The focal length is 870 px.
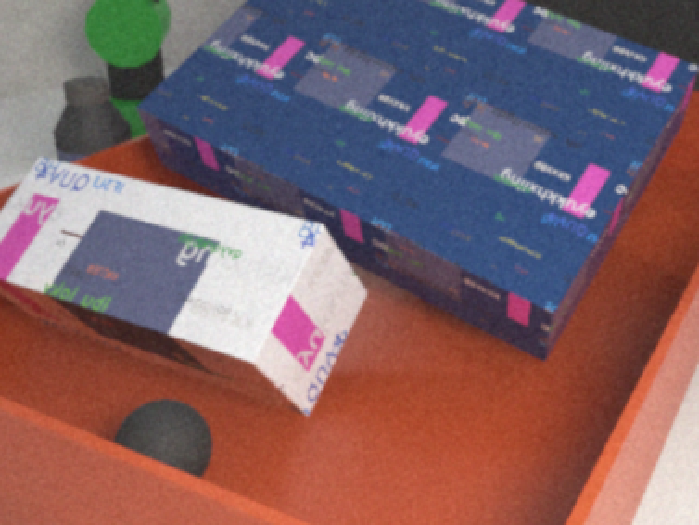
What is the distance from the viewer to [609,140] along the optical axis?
48.9cm

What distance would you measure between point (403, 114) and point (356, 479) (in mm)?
221

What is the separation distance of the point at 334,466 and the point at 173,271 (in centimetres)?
12.3

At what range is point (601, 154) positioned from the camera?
48.4 centimetres

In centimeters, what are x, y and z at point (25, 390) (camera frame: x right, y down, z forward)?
(-17.1, 6.7, 47.9)

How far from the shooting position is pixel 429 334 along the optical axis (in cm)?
51.8

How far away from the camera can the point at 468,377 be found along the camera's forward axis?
47.7 cm

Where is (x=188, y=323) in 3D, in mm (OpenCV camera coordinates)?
(-75, 28, 417)

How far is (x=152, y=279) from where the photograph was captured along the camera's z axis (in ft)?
1.436

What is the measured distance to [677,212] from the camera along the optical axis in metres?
0.673

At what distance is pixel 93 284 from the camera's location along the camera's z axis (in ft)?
1.472

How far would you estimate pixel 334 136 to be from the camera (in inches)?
20.18

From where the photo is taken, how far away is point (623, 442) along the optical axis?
311 millimetres

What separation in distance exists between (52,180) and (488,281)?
9.81 inches

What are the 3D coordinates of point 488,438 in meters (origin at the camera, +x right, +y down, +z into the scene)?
(0.069, 0.087, 0.429)
